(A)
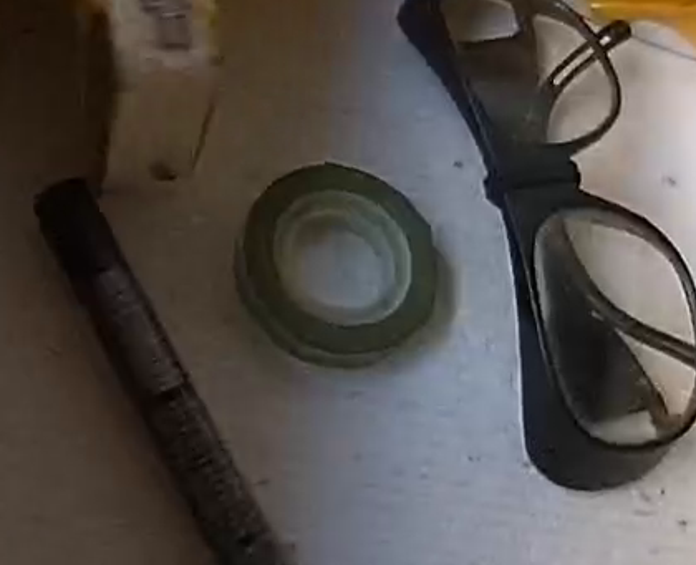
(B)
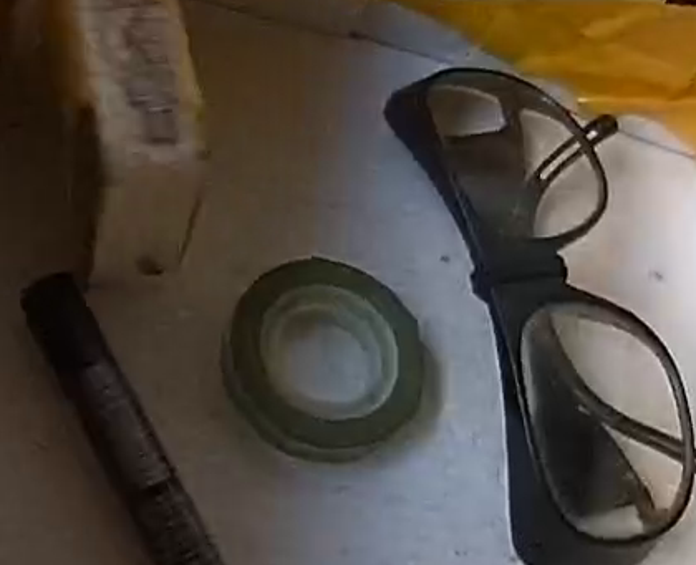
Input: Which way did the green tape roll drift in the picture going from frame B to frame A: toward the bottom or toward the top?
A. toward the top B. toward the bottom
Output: A
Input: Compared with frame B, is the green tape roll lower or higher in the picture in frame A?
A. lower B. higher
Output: B
